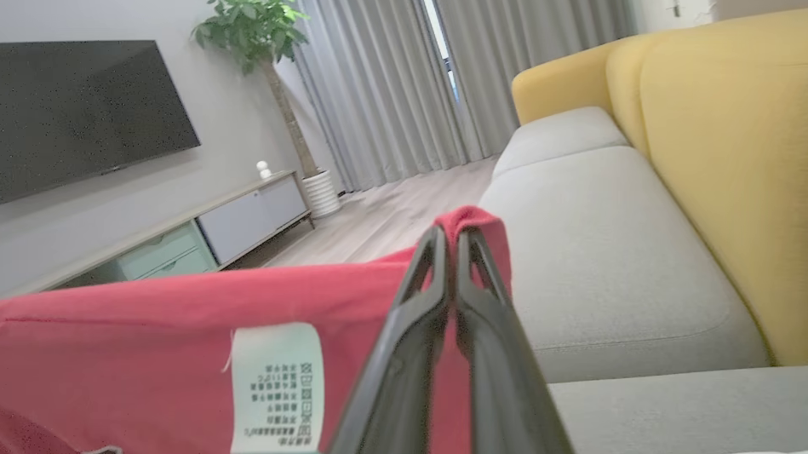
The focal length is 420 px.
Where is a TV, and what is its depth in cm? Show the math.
Location: (48, 112)
Edge pixels: (36, 43), (76, 181)
Size in the image = √((76 − 36)² + (181 − 43)²) = 144 px
Physical size ≈ 72.4 cm
Distance from the camera = focal length × physical size ÷ size in the image = 420 × 72.4 ÷ 144 = 211.2 cm
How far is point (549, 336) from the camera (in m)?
0.63
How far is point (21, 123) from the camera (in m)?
1.89
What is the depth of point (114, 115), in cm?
228.9
